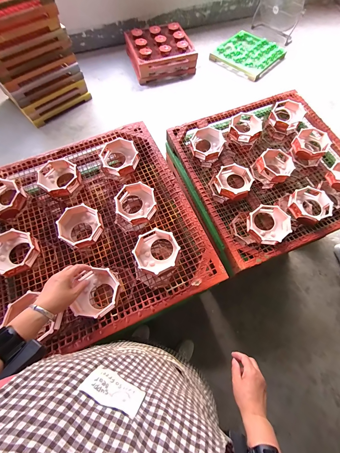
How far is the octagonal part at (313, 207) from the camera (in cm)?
64.8
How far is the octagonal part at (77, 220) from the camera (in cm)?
58.2
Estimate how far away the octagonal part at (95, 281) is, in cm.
49.7
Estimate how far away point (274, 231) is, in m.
0.598
